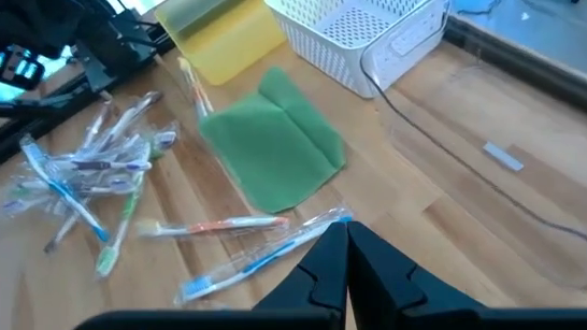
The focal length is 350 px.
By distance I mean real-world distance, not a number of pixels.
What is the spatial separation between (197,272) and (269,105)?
8.04 inches

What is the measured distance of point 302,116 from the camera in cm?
39.6

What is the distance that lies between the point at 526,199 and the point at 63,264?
511 mm

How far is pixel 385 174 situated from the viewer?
13.91 inches

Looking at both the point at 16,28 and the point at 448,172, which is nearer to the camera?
the point at 448,172

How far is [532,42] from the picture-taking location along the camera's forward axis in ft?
1.243

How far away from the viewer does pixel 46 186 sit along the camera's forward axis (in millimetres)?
469

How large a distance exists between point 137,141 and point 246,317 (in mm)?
485

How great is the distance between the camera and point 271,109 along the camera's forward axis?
1.365ft

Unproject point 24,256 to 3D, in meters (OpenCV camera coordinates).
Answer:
(-0.345, 0.118, 0.467)

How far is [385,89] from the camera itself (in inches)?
16.18

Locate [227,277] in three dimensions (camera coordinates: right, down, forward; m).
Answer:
(-0.065, 0.113, 0.352)

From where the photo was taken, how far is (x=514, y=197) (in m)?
0.297

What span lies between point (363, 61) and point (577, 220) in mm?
238

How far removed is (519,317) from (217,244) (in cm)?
36.6

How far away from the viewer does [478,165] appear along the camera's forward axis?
32.4 cm

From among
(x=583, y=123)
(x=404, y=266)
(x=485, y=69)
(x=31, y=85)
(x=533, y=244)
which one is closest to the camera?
(x=404, y=266)

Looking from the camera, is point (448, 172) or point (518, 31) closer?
point (448, 172)

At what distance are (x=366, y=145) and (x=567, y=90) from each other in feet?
0.657

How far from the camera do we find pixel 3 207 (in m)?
0.493

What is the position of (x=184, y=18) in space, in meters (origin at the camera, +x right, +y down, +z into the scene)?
(-0.180, -0.243, 0.599)

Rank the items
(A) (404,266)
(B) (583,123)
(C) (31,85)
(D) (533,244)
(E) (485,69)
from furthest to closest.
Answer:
(C) (31,85) → (E) (485,69) → (B) (583,123) → (D) (533,244) → (A) (404,266)

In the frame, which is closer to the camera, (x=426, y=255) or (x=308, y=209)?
(x=426, y=255)
